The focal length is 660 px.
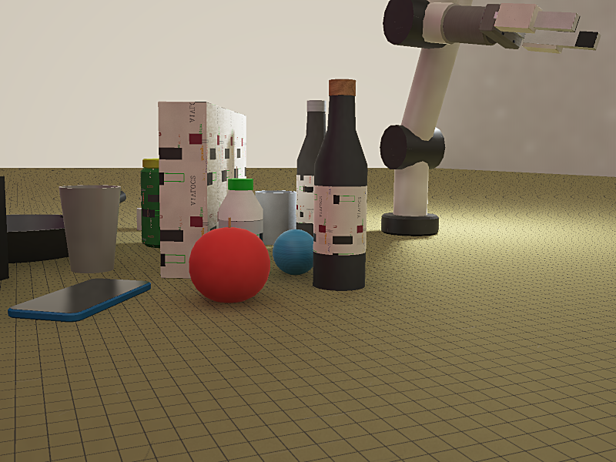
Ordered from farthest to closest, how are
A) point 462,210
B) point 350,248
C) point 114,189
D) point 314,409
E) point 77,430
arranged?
1. point 462,210
2. point 114,189
3. point 350,248
4. point 314,409
5. point 77,430

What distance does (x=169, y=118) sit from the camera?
2.500 feet

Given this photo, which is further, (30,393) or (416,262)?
(416,262)

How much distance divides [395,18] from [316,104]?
0.217 m

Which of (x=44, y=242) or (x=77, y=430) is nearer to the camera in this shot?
(x=77, y=430)

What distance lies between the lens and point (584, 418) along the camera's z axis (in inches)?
15.12

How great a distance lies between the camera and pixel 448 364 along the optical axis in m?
0.479

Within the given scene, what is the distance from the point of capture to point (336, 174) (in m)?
0.711

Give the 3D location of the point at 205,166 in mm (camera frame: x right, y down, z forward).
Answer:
(-120, -75, 766)

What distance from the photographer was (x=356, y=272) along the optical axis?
72.9 cm

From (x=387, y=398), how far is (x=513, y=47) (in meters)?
0.758

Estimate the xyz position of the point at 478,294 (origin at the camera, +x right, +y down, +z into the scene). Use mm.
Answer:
(186, 69, 716)

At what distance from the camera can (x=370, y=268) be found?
2.851 ft

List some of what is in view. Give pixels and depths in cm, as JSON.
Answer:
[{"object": "phone", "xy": [79, 300], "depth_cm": 63.0}, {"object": "ball", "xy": [294, 252], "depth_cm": 78.6}, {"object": "box", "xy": [195, 175], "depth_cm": 76.8}, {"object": "mug", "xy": [277, 213], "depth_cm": 106.5}]

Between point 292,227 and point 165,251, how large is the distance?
1.106 feet

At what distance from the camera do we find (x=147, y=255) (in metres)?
0.955

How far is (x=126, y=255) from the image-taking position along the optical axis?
953 millimetres

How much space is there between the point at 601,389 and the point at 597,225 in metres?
1.091
